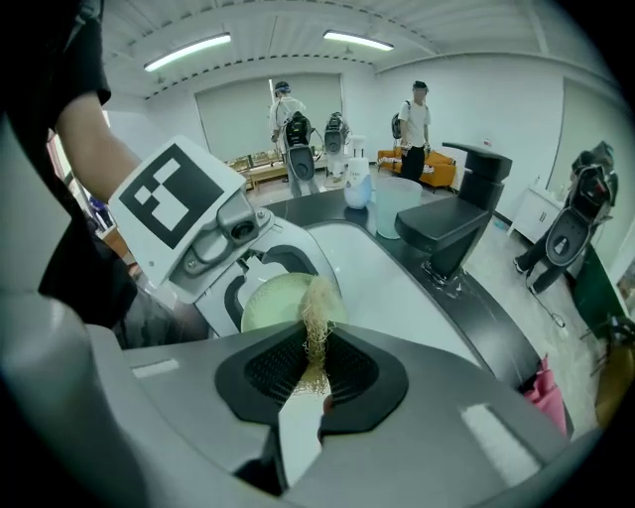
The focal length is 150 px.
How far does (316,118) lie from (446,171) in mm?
3275

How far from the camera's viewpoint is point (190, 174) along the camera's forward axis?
0.077 m

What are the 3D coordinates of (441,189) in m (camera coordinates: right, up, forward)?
(2.461, 1.198, 2.400)

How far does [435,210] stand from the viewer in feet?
0.364

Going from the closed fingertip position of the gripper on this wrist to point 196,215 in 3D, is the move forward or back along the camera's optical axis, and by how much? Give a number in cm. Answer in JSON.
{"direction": "back", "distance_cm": 2.3}

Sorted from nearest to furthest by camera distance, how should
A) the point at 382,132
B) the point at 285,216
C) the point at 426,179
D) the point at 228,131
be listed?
the point at 285,216 → the point at 426,179 → the point at 228,131 → the point at 382,132

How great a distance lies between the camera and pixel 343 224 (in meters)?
0.350

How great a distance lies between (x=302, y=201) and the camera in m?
0.448

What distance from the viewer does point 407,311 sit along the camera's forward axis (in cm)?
18.6

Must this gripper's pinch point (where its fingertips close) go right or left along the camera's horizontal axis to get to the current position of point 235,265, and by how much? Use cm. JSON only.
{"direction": "left", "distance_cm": 6.3}

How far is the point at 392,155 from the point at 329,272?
4043mm

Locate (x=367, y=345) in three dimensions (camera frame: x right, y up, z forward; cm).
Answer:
(2.4, -4.8, 6.5)

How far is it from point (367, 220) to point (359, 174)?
0.110 m

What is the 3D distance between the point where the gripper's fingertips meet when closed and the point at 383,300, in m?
0.146

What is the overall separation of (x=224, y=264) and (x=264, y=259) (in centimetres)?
4.0

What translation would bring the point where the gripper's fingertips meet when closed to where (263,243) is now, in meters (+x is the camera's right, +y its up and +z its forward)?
(-0.043, 0.058, 0.027)

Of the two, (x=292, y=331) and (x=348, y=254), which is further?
(x=348, y=254)

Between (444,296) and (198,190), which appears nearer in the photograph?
(198,190)

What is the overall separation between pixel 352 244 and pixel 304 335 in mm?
232

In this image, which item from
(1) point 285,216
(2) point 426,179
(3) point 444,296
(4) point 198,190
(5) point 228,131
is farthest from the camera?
(5) point 228,131

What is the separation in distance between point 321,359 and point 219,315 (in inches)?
3.48

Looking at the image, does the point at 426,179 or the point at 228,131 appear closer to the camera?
the point at 426,179

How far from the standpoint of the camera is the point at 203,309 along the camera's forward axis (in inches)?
3.99

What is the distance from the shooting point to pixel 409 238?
102 mm

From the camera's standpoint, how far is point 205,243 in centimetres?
9.7

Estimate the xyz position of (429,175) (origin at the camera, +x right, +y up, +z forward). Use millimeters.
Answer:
(2066, 1373, 2261)

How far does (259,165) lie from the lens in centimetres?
334.4
